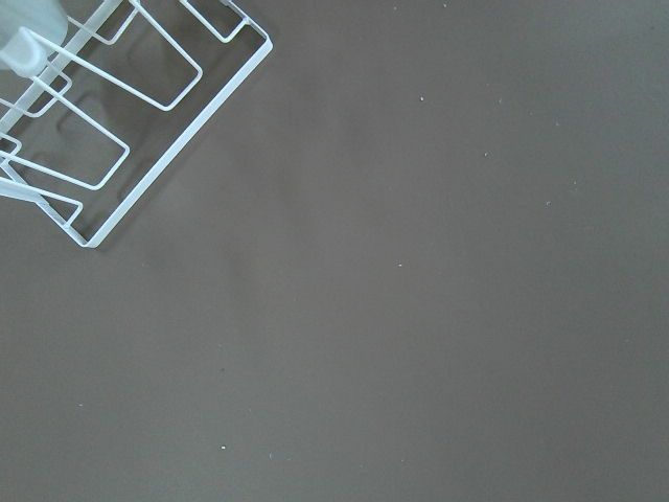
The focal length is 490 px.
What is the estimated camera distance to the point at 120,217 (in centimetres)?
40.5

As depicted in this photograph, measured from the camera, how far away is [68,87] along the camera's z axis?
0.411 metres

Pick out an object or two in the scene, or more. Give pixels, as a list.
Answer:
- wire rack [106,116]

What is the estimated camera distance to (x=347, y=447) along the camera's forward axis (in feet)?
1.249

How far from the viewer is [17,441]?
0.407 meters

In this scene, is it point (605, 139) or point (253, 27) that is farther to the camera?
point (253, 27)

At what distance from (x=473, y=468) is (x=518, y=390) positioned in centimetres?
6.9

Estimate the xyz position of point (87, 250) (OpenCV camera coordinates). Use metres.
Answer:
(-0.208, -0.003, 0.407)

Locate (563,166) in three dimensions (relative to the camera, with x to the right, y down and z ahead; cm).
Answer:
(17.6, -6.7, 37.3)

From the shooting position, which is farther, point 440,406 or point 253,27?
point 253,27

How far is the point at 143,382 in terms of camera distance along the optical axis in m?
0.399

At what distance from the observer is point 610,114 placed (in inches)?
14.60

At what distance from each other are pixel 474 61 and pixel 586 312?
0.212 meters

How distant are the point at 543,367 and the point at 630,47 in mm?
254

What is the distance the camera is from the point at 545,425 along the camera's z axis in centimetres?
36.7

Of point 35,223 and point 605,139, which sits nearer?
point 605,139

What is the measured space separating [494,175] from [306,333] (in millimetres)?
192

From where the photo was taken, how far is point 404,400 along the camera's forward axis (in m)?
0.378
